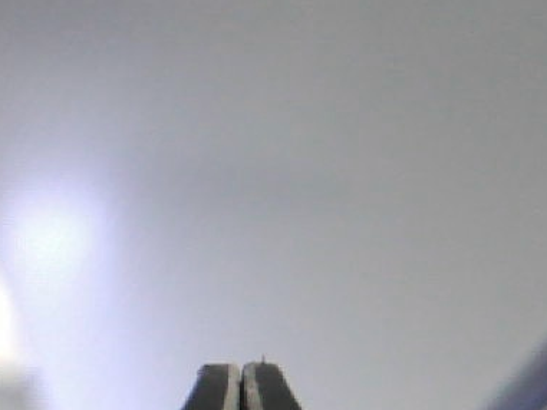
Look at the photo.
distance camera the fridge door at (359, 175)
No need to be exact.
That's 35 cm.

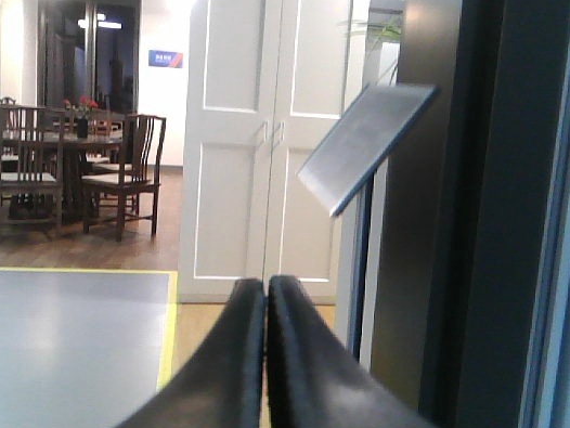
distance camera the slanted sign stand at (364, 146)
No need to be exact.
That's 76 cm.

